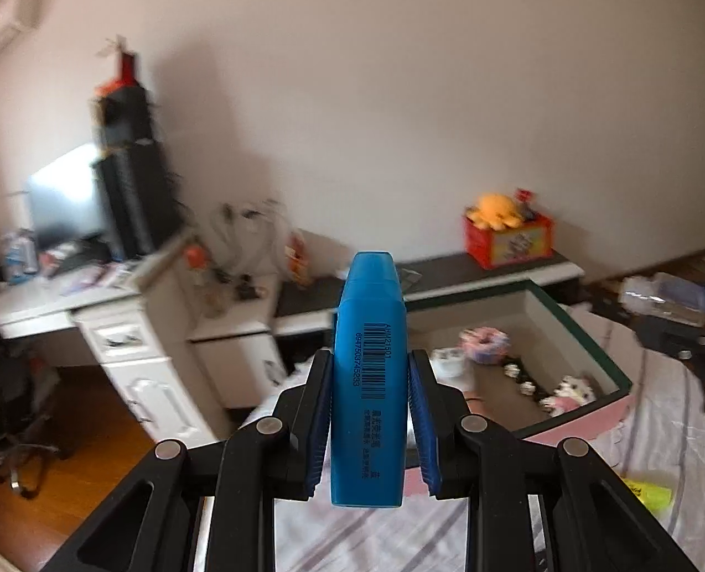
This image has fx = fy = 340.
* **sensor-to-surface at (98,247) distance:** 1134 mm
* **the upright blue plastic highlighter at (369,384) vs the surface at (496,166) nearer:** the upright blue plastic highlighter at (369,384)
* **front-most of the surface at (563,230), the surface at (558,400):** the surface at (558,400)
* **Euclidean the surface at (563,230)–the upright blue plastic highlighter at (369,384):** 1682 mm
* **lens-to-surface at (177,136) distance:** 1114 mm
* **nearer of the surface at (420,273) and the surface at (405,535):** the surface at (405,535)
